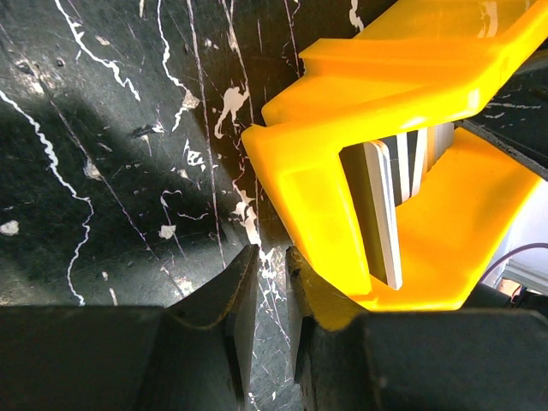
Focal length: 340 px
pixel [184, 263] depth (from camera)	0.140 metres
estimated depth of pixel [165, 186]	0.121 metres
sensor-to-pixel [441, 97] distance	0.085 metres
